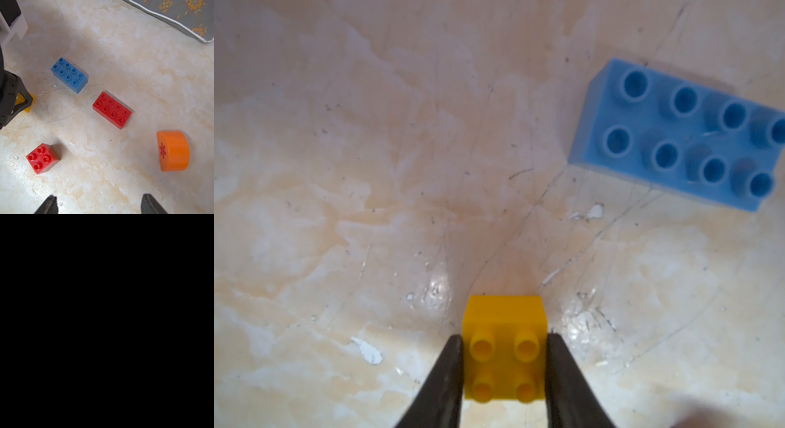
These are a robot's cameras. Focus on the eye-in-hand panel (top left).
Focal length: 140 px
How far left or right should I steer the arm to line up with the orange dome at column 174, row 151? Reply in plain English.
Answer: That's 4.6 inches right.
The small red square at column 42, row 158 sideways from the fingers: how far? Reply in plain English.
Answer: About 3.3 inches left, I think.
sideways + vertical offset from gripper axis to the blue brick at column 69, row 75
Reply in plain English.
Answer: About 2.2 inches left and 1.9 inches up.
By how much should the gripper move forward to bring its tips level with the long red brick at column 112, row 109? Reply in plain English.
Answer: It's 7.0 inches.
What's the approach distance from the fingertips to the small red square at column 42, row 158? Reply in plain English.
Answer: That'd be 4.3 inches.
What's the lateral misalignment of the long red brick at column 112, row 109 relative to the jaws? Reply in plain English.
Answer: 0.9 inches right, approximately.
